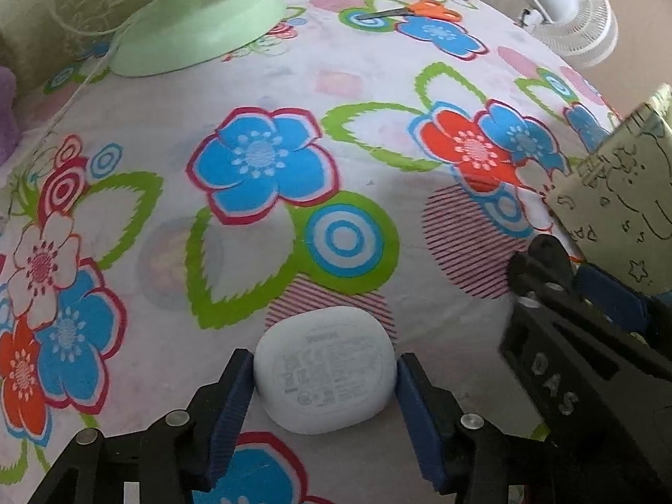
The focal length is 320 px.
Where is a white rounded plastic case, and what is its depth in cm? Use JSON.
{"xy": [325, 367], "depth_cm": 10.6}
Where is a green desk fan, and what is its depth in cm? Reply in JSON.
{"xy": [195, 23], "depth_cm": 18.6}
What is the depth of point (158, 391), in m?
0.120
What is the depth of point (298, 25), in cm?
21.3
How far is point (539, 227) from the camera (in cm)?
15.2
